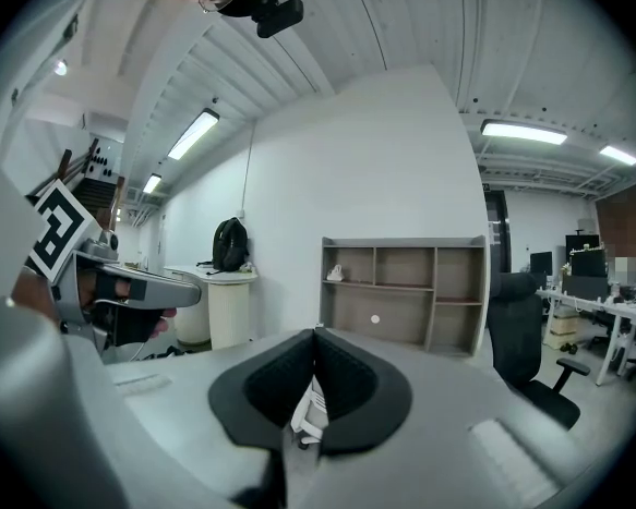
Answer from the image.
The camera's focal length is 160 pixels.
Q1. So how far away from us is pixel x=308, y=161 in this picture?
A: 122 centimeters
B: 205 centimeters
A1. A: 122 centimeters

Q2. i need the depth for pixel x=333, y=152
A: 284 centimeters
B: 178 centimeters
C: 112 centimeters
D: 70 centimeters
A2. C: 112 centimeters

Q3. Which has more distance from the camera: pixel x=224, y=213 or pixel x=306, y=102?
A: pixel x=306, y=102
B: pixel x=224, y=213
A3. B: pixel x=224, y=213

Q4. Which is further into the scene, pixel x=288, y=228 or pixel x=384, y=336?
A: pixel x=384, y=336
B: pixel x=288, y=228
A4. B: pixel x=288, y=228

